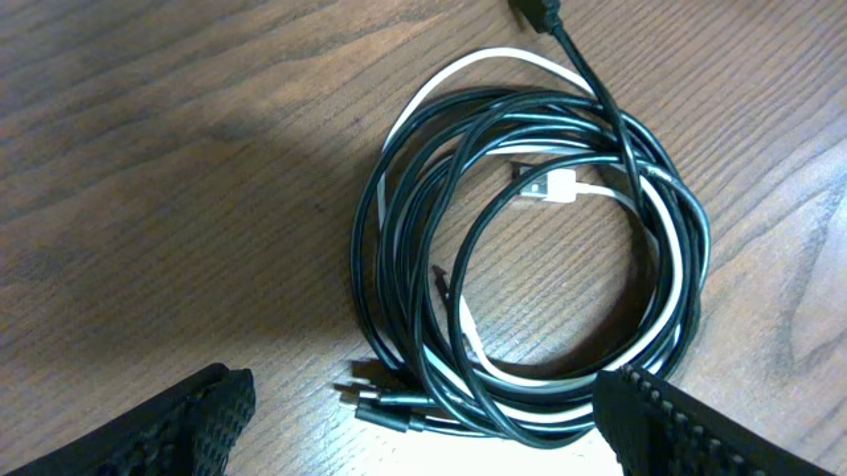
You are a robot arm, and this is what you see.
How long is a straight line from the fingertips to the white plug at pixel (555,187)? 4.7 inches
